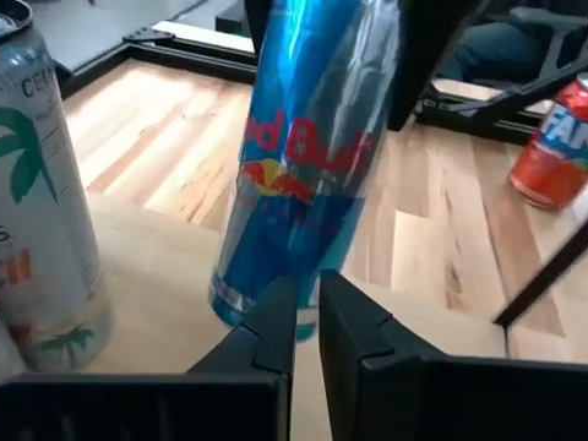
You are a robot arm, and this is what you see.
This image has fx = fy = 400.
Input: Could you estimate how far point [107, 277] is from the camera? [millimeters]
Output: ~233 mm.
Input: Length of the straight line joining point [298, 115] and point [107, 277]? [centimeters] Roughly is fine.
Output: ~17 cm.
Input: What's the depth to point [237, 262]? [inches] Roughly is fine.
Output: ~6 in.
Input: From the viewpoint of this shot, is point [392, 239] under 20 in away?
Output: Yes.
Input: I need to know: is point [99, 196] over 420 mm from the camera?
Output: No.
